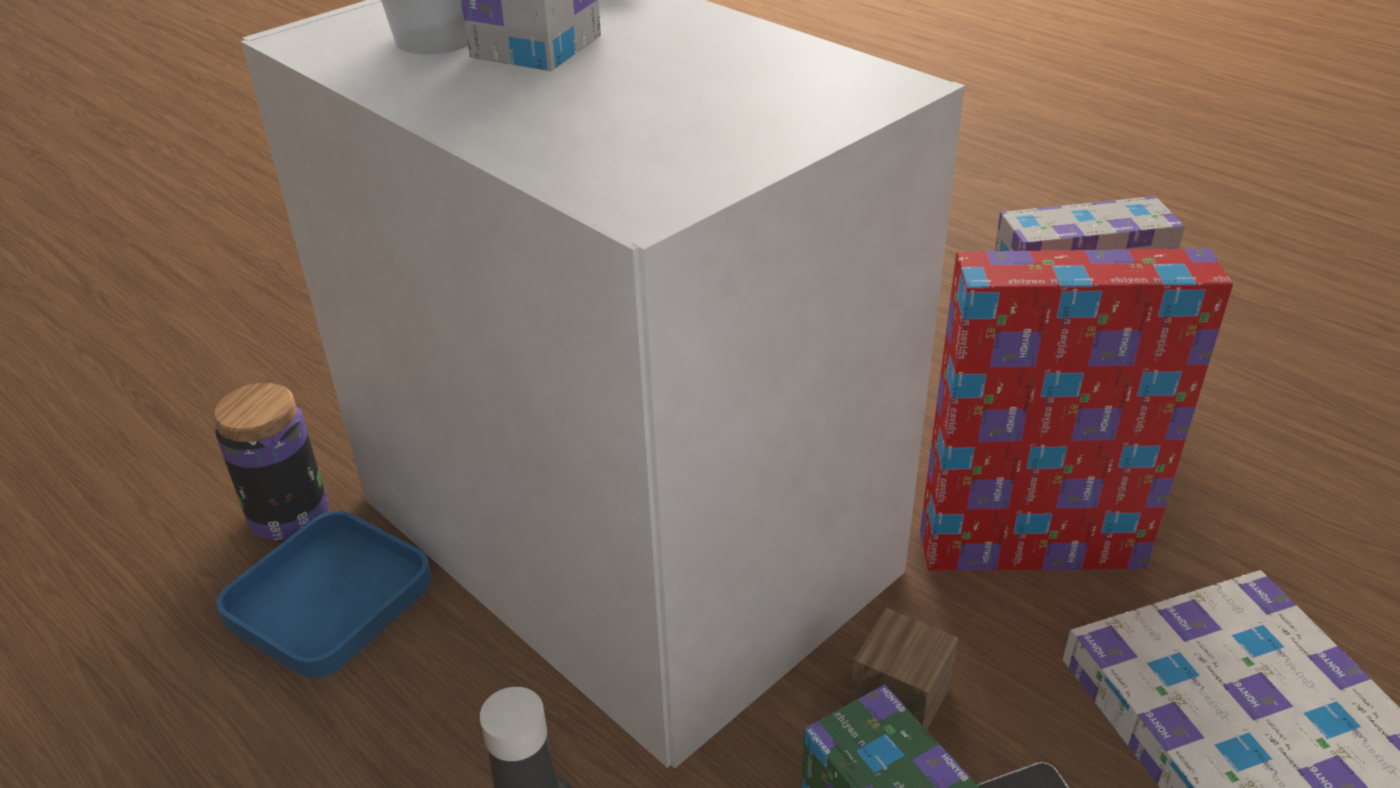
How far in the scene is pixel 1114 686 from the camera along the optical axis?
0.881 meters

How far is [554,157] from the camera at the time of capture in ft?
2.246

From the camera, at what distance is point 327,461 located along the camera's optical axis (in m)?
1.162

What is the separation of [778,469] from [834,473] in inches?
2.97

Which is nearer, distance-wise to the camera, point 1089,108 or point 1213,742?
point 1213,742

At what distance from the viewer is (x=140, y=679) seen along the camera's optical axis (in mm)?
953

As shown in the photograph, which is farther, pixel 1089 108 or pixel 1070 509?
pixel 1089 108

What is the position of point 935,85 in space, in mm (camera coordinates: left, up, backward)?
(-152, 199, -753)

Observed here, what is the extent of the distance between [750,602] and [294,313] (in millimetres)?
773

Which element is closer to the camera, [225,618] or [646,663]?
[646,663]

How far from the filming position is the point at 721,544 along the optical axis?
0.783 m

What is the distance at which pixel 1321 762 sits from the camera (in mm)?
824

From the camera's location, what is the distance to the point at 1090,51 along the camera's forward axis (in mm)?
1939

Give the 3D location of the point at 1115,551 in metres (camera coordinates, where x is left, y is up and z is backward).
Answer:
(-0.359, -0.136, -1.010)

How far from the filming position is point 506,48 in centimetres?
78.9

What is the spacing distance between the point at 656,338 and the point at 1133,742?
0.510 metres

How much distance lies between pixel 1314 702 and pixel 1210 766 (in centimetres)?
10.8
